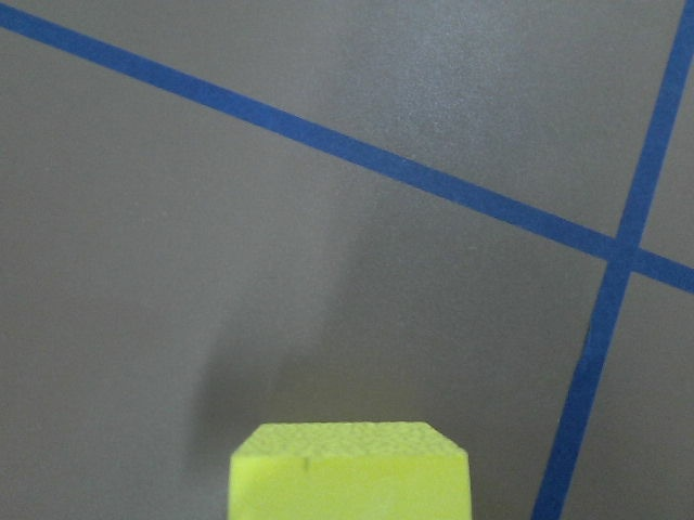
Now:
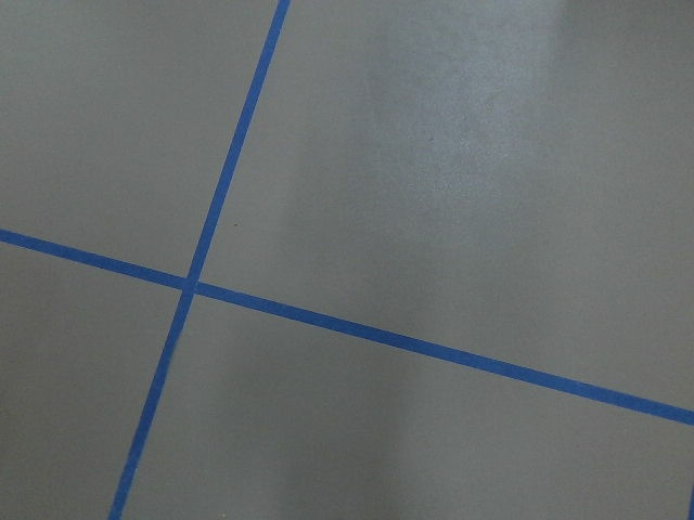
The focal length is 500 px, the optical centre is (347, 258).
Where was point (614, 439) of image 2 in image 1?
[454, 261]
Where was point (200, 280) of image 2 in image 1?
out of view
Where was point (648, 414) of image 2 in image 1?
[522, 226]
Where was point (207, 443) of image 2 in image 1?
out of view
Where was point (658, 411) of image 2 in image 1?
[539, 223]
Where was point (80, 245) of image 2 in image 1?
out of view
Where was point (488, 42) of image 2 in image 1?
out of view
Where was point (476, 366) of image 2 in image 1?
[232, 110]
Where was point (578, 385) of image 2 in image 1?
[407, 163]
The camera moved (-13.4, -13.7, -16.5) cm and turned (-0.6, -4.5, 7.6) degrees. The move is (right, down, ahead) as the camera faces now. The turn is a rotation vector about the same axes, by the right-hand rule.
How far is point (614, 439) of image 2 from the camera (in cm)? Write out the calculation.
Match in image 1: (454, 261)
Lens distortion: small
Without the rotation = (454, 261) rotated by (0.6, 4.5, -7.6) degrees = (495, 239)
Shift in y = 239 - 439 = -200 px
Pixels from centre = 239 - 258 = -19 px
Depth = (focal length · move down - pixels from centre · move ahead) / shift = (500 · (-13.7) - (-19) · (-16.5)) / (-200) = (-6850 - 313.5) / (-200) = -7163.5 / (-200) = 35.8 cm
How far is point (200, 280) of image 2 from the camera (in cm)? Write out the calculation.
Match in image 1: out of view, so can't triangulate
Estimated depth ≈ 39.4 cm
